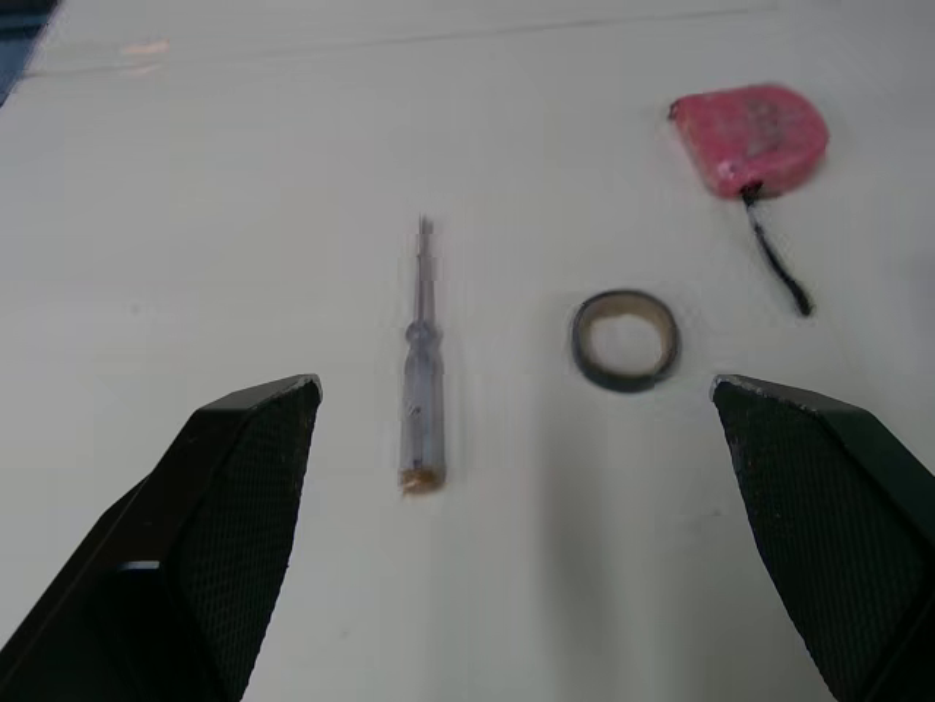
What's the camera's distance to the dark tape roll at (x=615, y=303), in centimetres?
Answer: Somewhere near 24.0 centimetres.
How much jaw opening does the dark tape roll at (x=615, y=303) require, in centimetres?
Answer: Roughly 4.1 centimetres.
